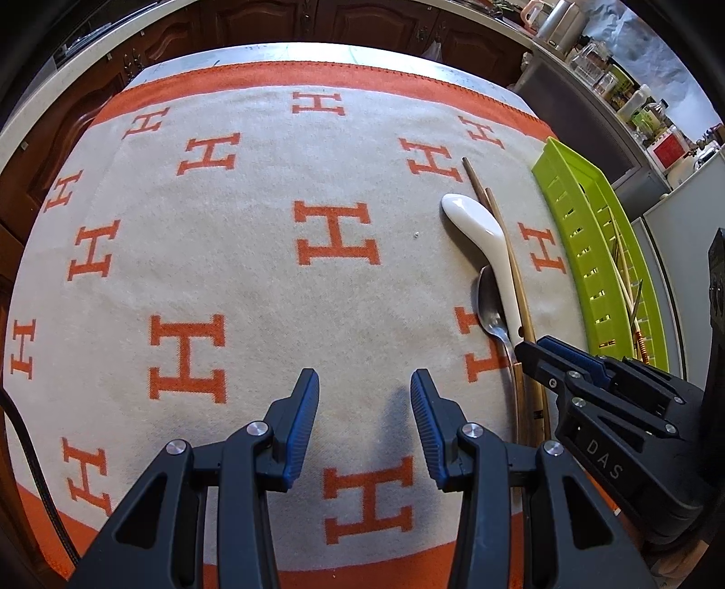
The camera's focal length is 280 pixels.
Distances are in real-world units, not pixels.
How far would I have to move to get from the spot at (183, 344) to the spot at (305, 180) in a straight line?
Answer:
128 mm
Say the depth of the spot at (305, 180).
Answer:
172 mm
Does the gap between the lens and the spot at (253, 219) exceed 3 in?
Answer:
yes
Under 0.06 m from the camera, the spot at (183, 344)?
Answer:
no
